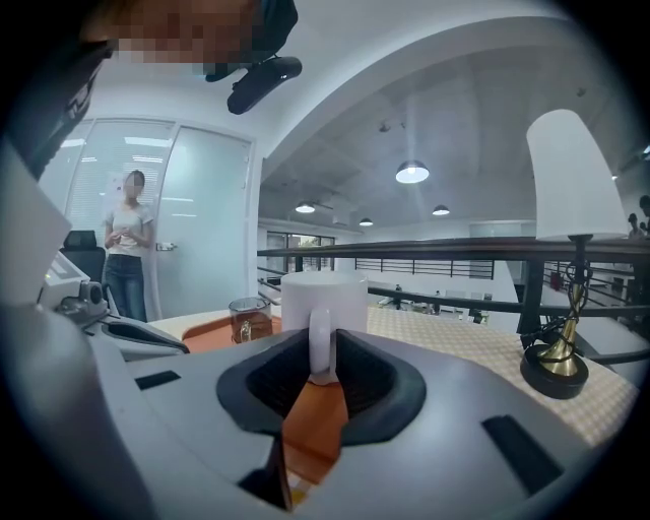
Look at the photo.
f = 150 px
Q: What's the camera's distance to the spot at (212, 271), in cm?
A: 133.1 centimetres.
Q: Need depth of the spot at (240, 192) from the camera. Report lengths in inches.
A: 57.4 inches.
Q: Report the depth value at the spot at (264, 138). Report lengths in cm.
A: 152.2 centimetres.
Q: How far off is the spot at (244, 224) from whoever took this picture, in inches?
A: 59.6 inches.
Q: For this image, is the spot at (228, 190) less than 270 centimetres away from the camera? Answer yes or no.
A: Yes.
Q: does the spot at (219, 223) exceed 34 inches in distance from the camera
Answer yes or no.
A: Yes.
